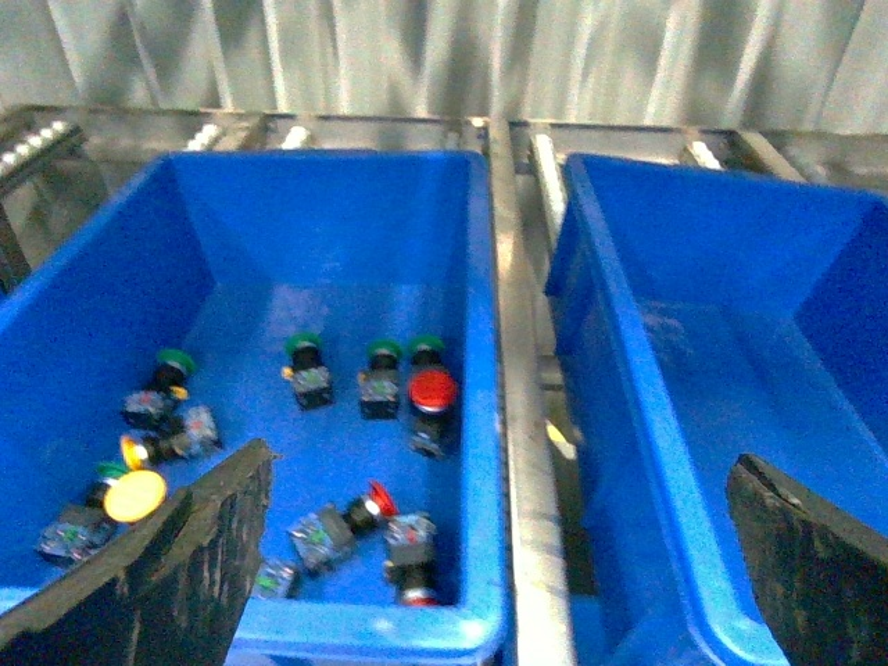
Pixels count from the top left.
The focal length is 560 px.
If this photo were flipped vertically, would the yellow button at (136, 493) appear on the left or right side of the gripper? left
To help a person at the camera spot the red button at (433, 387), should I tell them it's right or left of the yellow button at (136, 493)? right
A curtain is lowered over the photo from its top edge. Which of the yellow button at (136, 493) or the red button at (433, 387) gets covered first? the red button
